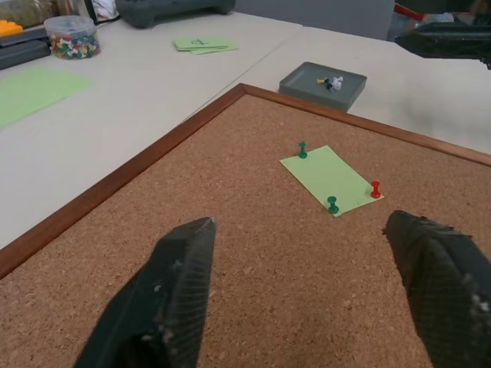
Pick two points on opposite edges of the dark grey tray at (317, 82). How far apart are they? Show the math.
Actual size ≈ 9.3 cm
Endpoints: (289, 74), (358, 94)
Size in pixels = sqrt((358 - 289)^2 + (94 - 74)^2) = 72 px
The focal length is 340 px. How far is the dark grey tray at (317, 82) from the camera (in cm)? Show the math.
Distance from the camera = focal length * actual size / size in pixels = 340 * 9.3 / 72 = 43.9 cm
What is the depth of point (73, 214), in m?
0.229
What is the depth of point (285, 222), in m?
0.237
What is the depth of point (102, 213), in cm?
23.2
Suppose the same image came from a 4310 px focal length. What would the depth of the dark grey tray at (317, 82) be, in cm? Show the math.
Distance from the camera = focal length * actual size / size in pixels = 4310 * 9.3 / 72 = 556.7 cm
